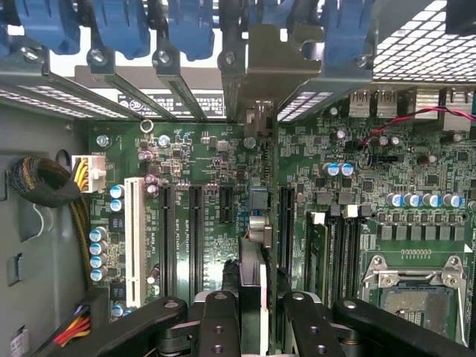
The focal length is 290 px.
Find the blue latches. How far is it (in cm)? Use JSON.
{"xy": [120, 26], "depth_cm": 7.6}
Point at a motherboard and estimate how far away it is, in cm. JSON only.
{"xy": [208, 170], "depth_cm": 20.1}
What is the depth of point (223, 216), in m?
0.193
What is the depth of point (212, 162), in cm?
20.1
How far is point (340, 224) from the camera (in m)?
0.199
